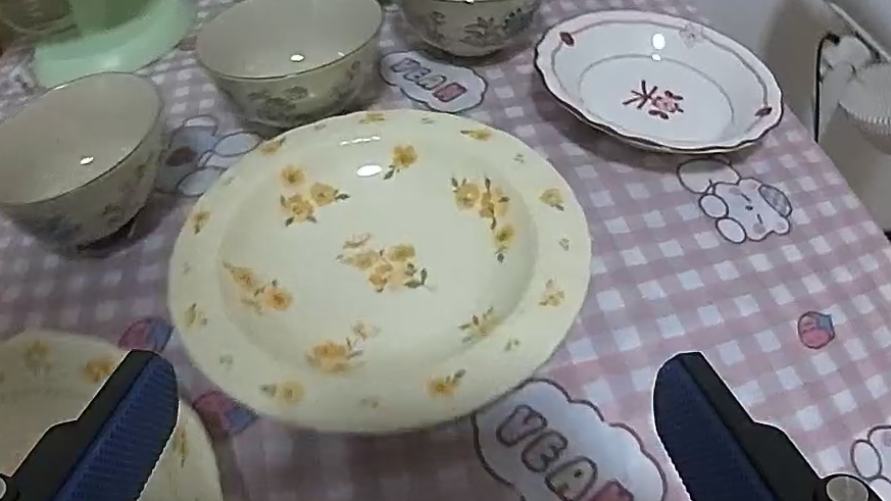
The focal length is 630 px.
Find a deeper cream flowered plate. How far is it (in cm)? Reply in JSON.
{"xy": [382, 270], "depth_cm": 32.1}
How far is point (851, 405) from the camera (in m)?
0.238
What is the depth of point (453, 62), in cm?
48.0
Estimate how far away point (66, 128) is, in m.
0.361
